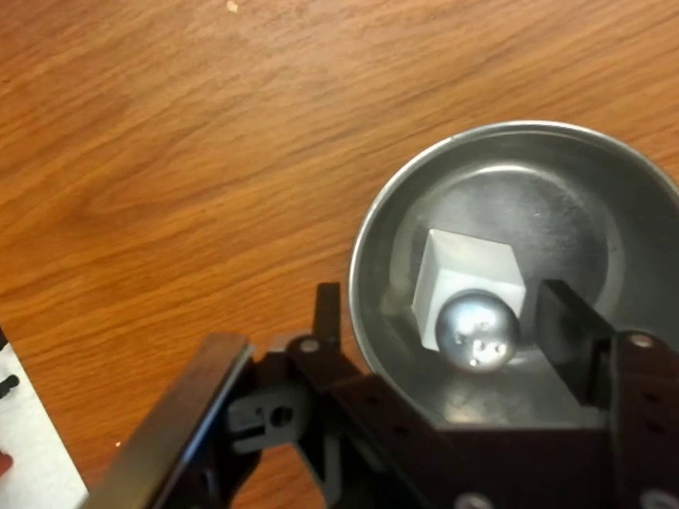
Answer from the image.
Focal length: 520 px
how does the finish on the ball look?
It's smooth, shiny and silvery, with bright reflections on it.
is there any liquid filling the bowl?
No, there's no liquid in it, just a white block and a silver ball.
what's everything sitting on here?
a brown wood-grain tabletop
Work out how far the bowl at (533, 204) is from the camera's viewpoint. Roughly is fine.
211 millimeters, roughly.
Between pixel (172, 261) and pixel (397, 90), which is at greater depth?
I'd go with pixel (172, 261).
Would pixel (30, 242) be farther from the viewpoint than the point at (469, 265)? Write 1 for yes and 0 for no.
1
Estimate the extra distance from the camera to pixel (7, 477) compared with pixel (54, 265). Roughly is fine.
About 1018 millimeters further away.
